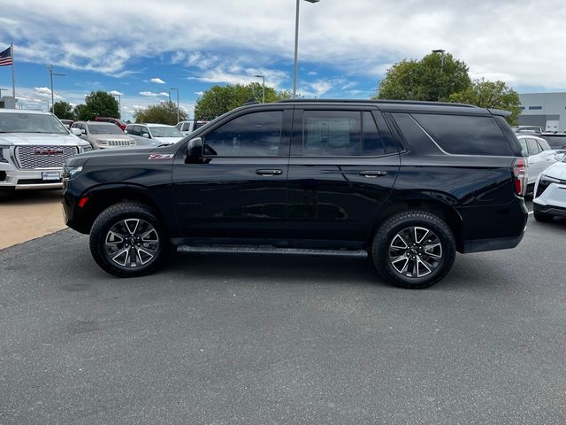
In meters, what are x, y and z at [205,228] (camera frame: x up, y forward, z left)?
(-0.17, 4.54, 0.82)

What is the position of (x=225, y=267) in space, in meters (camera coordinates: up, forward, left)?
(-0.66, 5.08, 0.68)

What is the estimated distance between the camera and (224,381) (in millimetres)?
2805

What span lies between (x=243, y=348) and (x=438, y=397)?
1385 mm

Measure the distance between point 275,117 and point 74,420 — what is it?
3210 mm

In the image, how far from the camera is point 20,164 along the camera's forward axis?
8.32 meters

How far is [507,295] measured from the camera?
14.5ft

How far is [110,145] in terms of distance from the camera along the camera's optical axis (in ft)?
53.5

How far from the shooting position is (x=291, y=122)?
4480mm

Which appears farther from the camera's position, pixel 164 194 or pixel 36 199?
pixel 36 199

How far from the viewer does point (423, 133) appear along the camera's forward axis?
4.44 metres

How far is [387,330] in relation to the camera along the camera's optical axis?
11.7 ft

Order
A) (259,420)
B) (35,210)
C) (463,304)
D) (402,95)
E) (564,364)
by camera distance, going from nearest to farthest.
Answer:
(259,420), (564,364), (463,304), (35,210), (402,95)

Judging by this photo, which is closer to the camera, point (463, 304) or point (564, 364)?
point (564, 364)

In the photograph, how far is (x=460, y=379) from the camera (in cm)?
288

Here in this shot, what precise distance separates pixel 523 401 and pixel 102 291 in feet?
12.1

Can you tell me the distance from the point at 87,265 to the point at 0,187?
4.61m

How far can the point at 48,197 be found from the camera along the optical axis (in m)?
9.57

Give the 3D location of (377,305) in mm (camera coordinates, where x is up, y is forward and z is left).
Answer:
(-884, 4055, -893)

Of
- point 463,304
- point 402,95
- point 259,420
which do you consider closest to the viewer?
point 259,420

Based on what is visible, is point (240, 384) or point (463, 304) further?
point (463, 304)

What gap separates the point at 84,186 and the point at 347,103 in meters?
2.91

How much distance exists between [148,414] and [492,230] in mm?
3680
